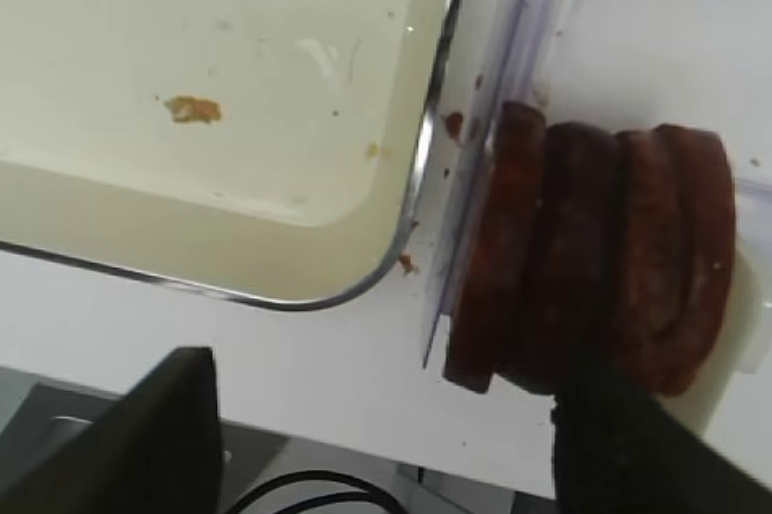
Is the robot's tool lined up with the meat patties at (596,257), allowing 2 cm of error?
[a] No [b] Yes

a

